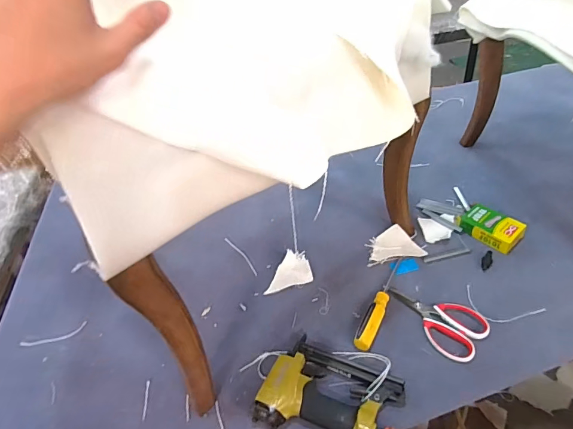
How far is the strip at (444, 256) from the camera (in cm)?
79.1
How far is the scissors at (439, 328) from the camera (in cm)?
67.6
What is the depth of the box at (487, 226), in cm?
82.6
